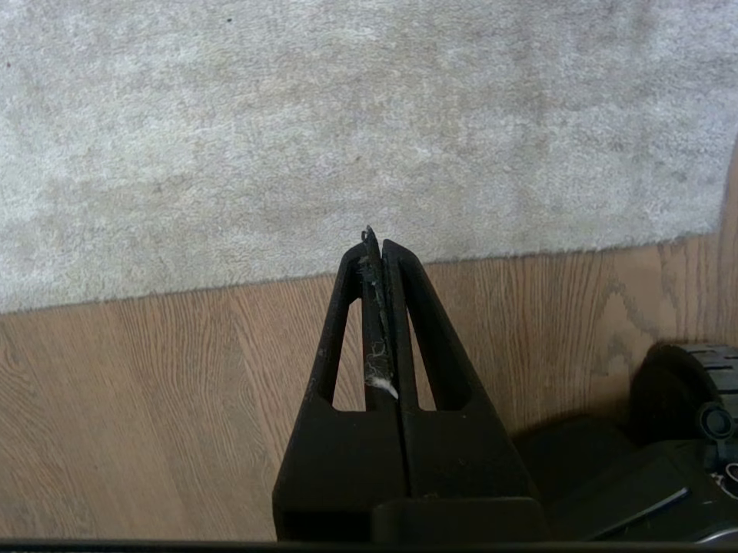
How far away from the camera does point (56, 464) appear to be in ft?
1.99

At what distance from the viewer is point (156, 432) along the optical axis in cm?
58.9

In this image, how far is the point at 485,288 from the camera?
525 mm

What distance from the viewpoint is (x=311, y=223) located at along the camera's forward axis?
1.576 feet

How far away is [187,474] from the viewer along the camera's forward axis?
61.6cm

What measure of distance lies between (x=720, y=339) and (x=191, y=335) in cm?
57.4

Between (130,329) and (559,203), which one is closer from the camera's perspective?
(559,203)

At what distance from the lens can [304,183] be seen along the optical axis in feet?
1.52

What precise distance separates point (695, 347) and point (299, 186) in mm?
412

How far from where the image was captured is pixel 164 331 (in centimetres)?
53.3

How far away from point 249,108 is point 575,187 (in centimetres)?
30.3

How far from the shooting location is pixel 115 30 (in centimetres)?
40.7

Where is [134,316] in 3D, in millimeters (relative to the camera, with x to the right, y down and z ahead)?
(-254, 44, 525)

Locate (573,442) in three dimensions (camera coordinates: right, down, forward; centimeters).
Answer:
(20.2, 16.6, 50.9)

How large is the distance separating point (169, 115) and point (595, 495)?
46.9 cm

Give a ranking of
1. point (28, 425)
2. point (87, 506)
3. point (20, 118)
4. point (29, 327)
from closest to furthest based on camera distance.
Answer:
point (20, 118), point (29, 327), point (28, 425), point (87, 506)

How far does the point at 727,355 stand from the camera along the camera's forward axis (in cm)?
48.0

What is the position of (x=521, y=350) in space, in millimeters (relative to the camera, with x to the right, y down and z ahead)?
(165, 81, 557)

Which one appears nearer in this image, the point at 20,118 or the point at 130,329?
the point at 20,118

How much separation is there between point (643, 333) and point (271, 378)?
1.338 feet

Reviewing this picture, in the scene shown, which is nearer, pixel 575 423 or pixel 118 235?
pixel 118 235

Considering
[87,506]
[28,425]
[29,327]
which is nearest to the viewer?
[29,327]

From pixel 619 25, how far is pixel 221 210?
1.234ft
